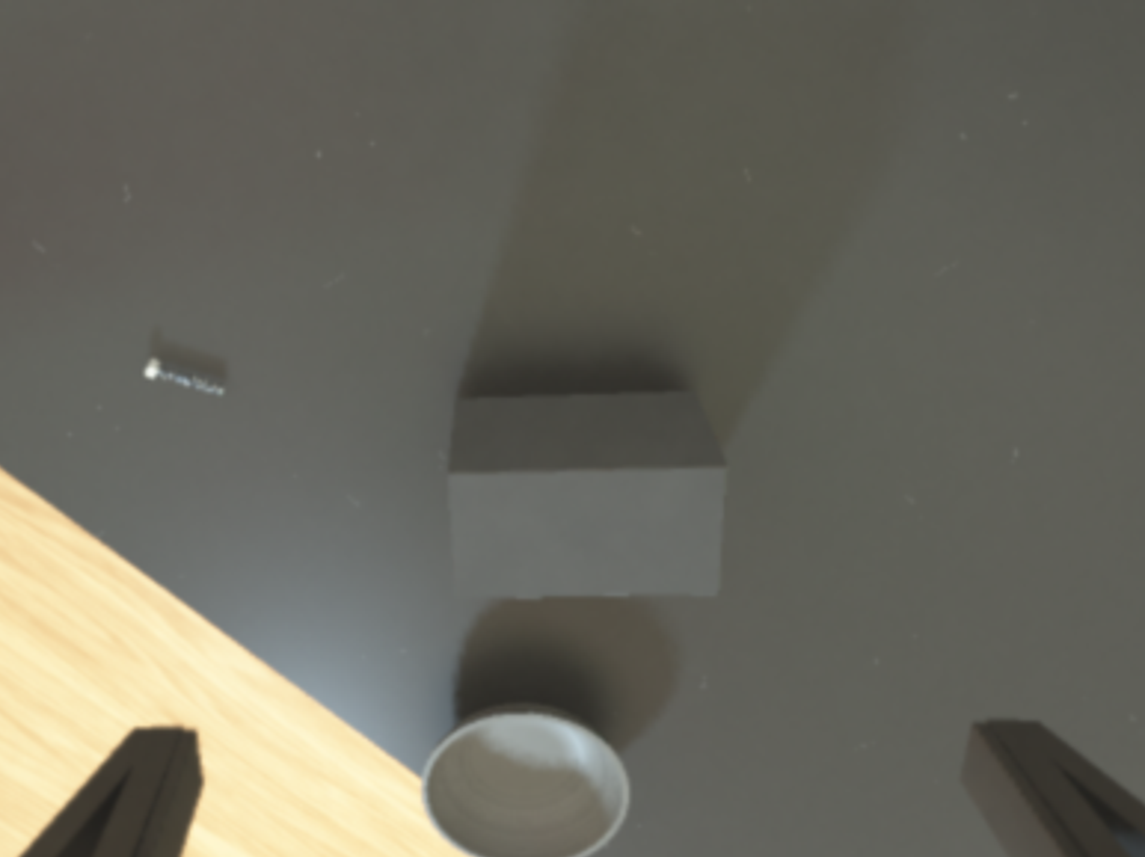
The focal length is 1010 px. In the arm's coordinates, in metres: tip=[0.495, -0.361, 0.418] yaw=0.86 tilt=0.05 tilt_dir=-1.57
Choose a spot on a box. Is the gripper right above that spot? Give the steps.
Box: at (585, 496)
Spot straight below the gripper: (516, 113)
Error right in the picture ≈ 0.028 m
Error up in the picture ≈ -0.141 m
Picture right, in the arm's axes = (cos(yaw), sin(yaw)) = (cos(0.86), sin(0.86)) = (0.652, 0.758)
Picture up, in the arm's axes = (-sin(yaw), cos(yaw)) = (-0.758, 0.652)
Move = error right × picture right + error up × picture up = 0.028 × (0.652, 0.758) + (-0.141) × (-0.758, 0.652) = (0.125, -0.071) m
New position = tip + move = (0.495, -0.361) + (0.125, -0.071) = (0.620, -0.432) m
Length of the move = √(0.125² + (-0.071)²) = 0.144 m
Lined up (within 0.02 m)? 0.144 ≥ 0.02, so no
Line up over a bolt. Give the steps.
Bolt: at (182, 378)
Spot straight below the gripper: (516, 113)
Error right in the picture ≈ -0.155 m
Error up in the picture ≈ -0.117 m
Picture right, in the arm's axes = (cos(yaw), sin(yaw)) = (cos(0.86), sin(0.86)) = (0.652, 0.758)
Picture up, in the arm's axes = (-sin(yaw), cos(yaw)) = (-0.758, 0.652)
Move = error right × picture right + error up × picture up = -0.155 × (0.652, 0.758) + (-0.117) × (-0.758, 0.652) = (-0.012, -0.194) m
New position = tip + move = (0.495, -0.361) + (-0.012, -0.194) = (0.483, -0.555) m
Length of the move = √((-0.012)² + (-0.194)²) = 0.194 m
Already lined up (within 0.02 m)? 0.194 ≥ 0.02, so no
